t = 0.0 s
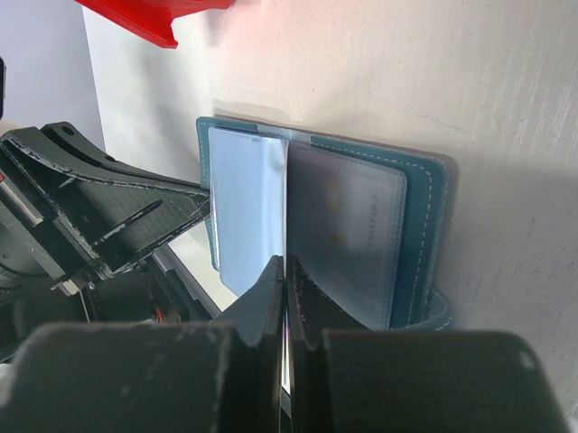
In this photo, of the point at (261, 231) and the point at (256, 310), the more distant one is the point at (261, 231).
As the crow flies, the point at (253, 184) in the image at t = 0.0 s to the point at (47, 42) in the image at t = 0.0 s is 21.2 inches.
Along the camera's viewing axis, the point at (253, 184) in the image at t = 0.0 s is 6.6 inches out.
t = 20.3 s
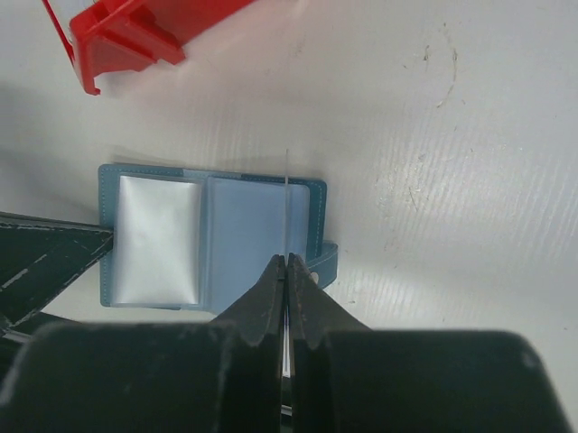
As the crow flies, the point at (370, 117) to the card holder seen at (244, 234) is 4.4 inches.
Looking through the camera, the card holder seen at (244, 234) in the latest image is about 9.2 inches away.
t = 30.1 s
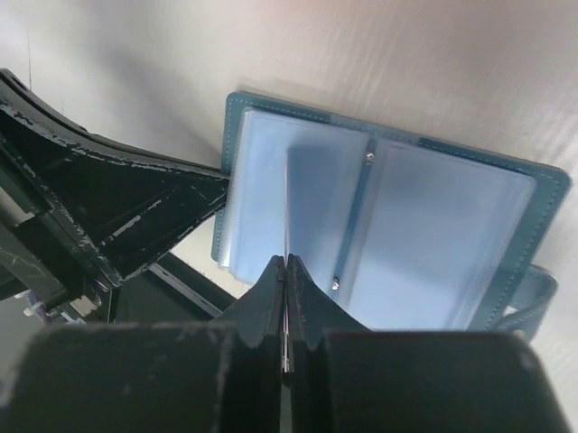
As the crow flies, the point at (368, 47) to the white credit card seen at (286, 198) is 3.1 inches.
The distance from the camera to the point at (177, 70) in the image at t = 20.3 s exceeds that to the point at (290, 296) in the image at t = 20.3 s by 5.6 inches.
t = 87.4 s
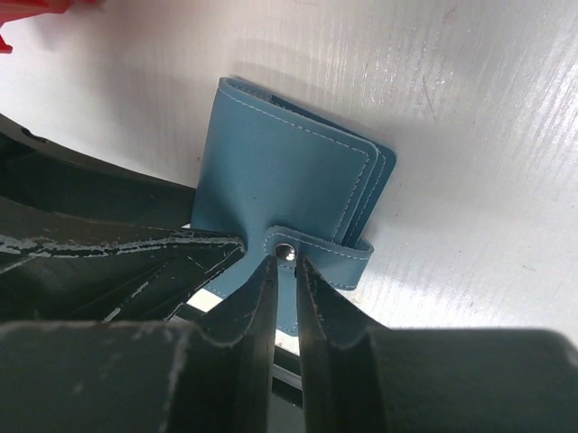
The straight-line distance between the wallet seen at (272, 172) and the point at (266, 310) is 2.9 inches.
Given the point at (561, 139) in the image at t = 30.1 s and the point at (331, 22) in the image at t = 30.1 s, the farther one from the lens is the point at (331, 22) in the image at t = 30.1 s.
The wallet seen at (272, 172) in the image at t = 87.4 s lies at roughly 6.1 inches from the camera.
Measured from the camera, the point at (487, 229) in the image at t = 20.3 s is 9.1 inches away.
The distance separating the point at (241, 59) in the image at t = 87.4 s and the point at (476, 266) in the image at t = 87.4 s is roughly 5.3 inches.
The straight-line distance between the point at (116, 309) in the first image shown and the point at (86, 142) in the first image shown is 8.4 inches.
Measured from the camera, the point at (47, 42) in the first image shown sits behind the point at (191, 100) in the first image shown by 10.7 inches.
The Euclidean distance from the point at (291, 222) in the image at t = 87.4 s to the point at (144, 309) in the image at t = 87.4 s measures 2.9 inches.
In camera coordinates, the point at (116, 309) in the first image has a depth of 14.8 inches.
